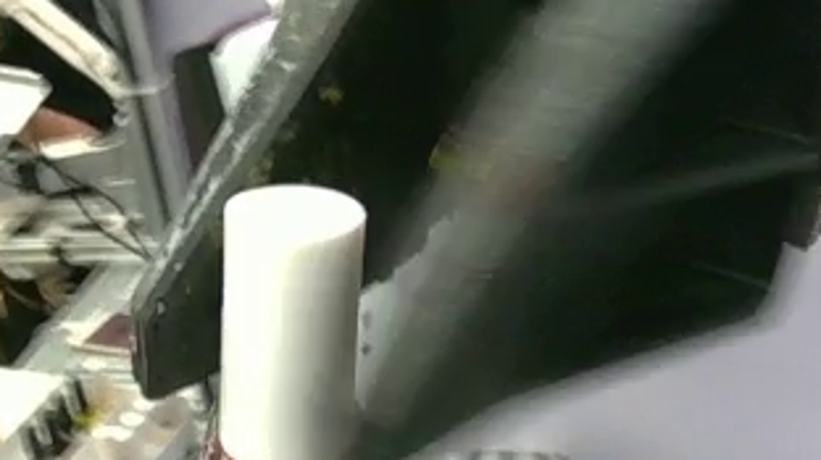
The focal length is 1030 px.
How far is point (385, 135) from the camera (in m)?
0.15
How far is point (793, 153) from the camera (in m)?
0.13
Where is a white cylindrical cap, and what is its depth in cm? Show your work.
Location: (293, 235)
Edges: (221, 327), (355, 331)
Size in pixels = √((355 − 221)² + (331 − 327)²) = 134 px
Actual size ≈ 1.5 cm
Depth = focal length × actual size ÷ size in pixels = 1030 × 1.5 ÷ 134 = 11.5 cm
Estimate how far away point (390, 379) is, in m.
0.12
